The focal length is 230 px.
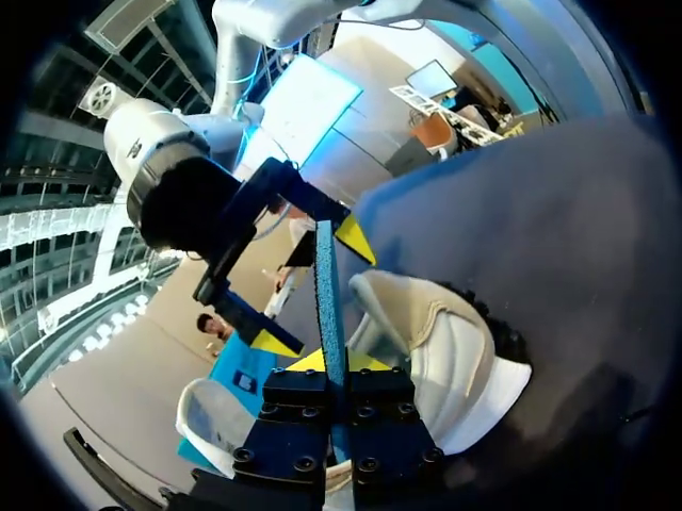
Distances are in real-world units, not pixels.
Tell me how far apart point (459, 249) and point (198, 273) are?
9.331 feet

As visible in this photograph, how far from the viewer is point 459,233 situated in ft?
0.82

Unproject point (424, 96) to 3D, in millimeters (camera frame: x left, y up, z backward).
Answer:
(-932, 1799, -1848)

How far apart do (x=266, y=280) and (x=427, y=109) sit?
2449 mm

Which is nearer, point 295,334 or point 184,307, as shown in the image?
point 295,334

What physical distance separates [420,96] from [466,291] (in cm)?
255.8

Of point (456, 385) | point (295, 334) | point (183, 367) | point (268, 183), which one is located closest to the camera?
point (456, 385)

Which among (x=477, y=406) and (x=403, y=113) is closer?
(x=477, y=406)

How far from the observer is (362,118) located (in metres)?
1.79

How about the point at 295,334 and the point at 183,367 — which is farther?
the point at 183,367

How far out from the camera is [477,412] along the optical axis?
0.282ft

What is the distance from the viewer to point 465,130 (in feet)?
4.99

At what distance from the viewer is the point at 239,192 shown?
0.487ft

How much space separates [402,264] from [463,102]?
7.506 ft

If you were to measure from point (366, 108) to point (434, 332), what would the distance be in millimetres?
2263

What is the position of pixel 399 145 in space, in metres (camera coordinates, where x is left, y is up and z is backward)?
(-0.561, 1.085, -1.868)

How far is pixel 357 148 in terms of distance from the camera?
1876 mm

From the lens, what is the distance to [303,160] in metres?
1.77

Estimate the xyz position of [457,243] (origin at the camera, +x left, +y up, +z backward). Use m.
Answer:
(-0.142, 0.021, -0.245)

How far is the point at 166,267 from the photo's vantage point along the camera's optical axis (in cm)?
518.5

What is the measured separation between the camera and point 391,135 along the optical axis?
184.8 centimetres

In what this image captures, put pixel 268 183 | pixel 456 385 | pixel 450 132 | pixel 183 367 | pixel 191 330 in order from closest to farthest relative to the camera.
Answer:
1. pixel 456 385
2. pixel 268 183
3. pixel 450 132
4. pixel 183 367
5. pixel 191 330

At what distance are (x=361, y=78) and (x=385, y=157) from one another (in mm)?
963
